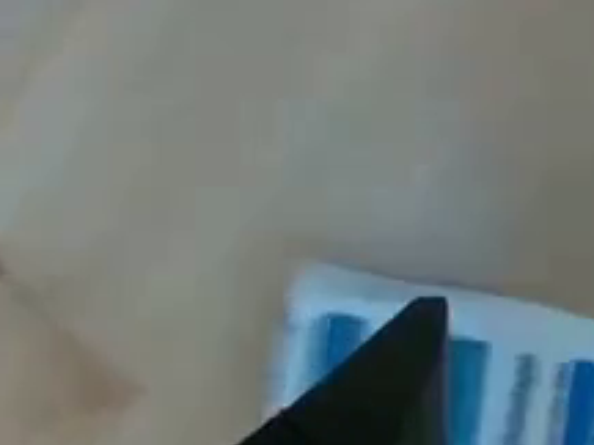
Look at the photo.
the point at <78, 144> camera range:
147 mm
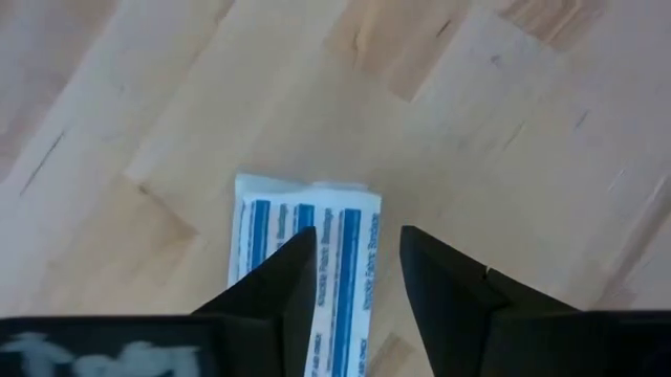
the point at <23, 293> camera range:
148 mm
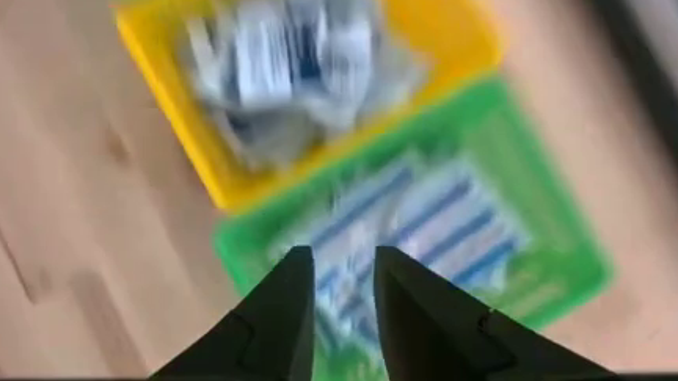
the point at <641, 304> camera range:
299 mm
